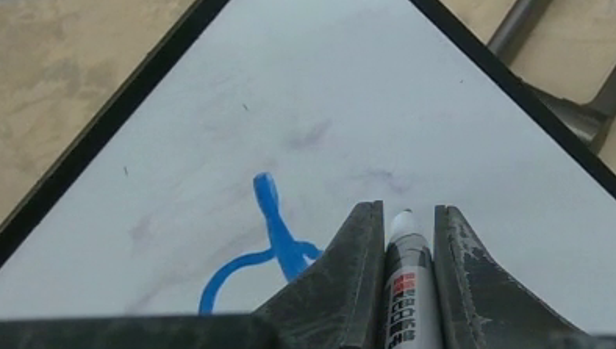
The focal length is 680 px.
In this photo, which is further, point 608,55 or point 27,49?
point 27,49

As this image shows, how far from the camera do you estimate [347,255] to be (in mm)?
108

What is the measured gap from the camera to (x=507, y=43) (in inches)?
15.69

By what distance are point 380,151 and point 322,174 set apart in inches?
0.68

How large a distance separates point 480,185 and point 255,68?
0.230 ft

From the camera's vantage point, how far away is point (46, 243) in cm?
18.7

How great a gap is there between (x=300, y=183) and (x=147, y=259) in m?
0.04

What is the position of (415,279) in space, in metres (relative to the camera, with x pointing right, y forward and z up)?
(0.018, 0.112, -0.017)

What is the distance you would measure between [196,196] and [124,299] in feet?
0.11

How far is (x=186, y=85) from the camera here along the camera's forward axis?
181 millimetres

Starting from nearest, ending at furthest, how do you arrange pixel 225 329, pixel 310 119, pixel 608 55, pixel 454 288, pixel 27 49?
pixel 225 329, pixel 454 288, pixel 310 119, pixel 608 55, pixel 27 49

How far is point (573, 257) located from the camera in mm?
197

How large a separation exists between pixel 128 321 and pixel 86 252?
0.518 ft

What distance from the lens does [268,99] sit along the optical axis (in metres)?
0.18

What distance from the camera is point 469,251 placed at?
0.365 feet

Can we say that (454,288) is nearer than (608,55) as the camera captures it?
Yes

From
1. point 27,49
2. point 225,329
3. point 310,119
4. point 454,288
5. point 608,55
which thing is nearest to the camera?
point 225,329

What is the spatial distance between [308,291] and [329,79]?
0.10 m

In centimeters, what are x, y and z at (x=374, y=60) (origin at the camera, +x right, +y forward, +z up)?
(1.8, 18.3, 3.1)

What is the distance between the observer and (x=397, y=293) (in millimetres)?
108

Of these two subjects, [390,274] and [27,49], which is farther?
[27,49]

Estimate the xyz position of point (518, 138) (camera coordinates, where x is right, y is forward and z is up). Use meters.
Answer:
(0.059, 0.184, 0.010)

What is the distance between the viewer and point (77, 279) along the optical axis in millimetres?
190
